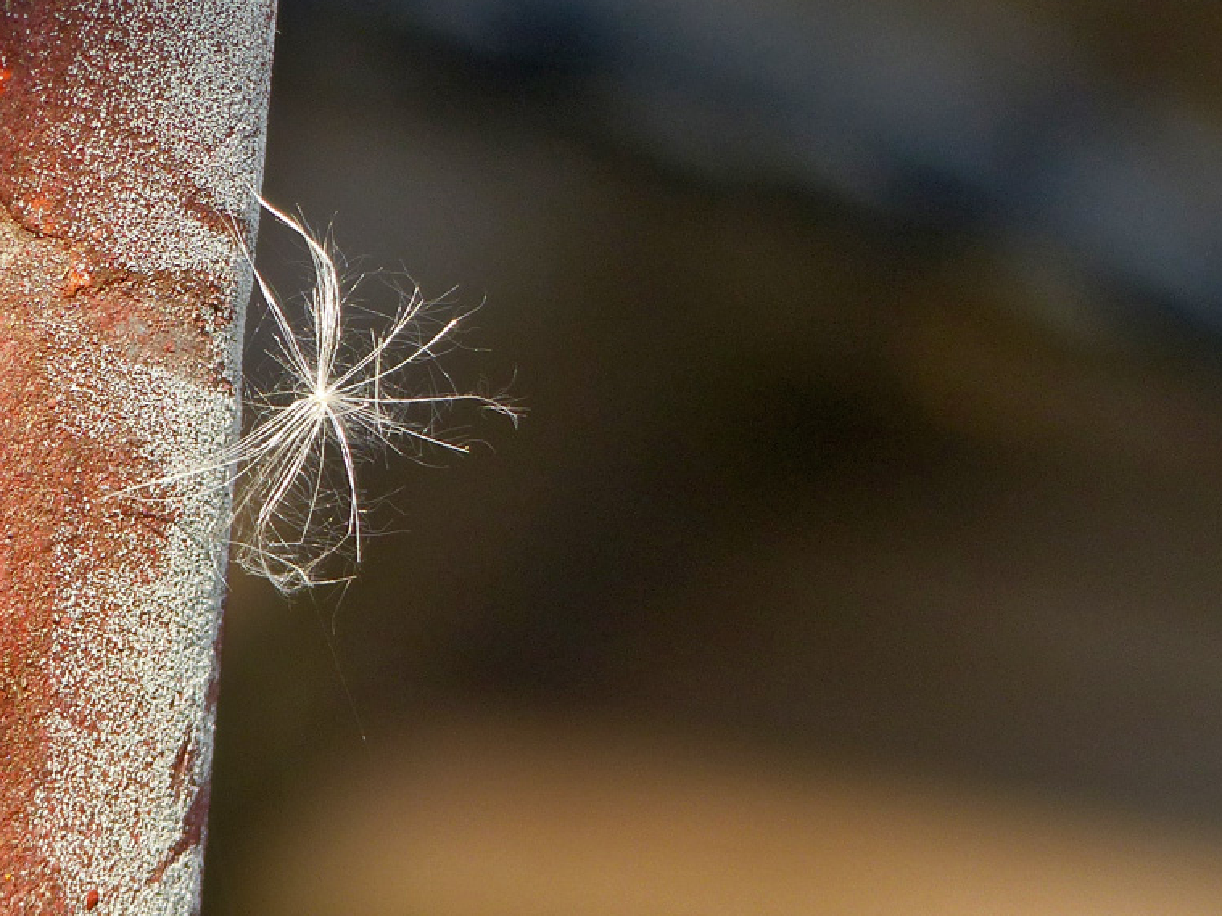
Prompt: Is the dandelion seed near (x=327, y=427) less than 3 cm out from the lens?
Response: Nope

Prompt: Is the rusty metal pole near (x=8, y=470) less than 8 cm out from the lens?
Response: Yep

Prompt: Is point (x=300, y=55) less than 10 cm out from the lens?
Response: Yep

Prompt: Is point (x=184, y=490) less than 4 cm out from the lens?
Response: Nope

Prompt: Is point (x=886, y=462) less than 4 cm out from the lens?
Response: Nope

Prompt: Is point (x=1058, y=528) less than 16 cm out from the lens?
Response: Yep

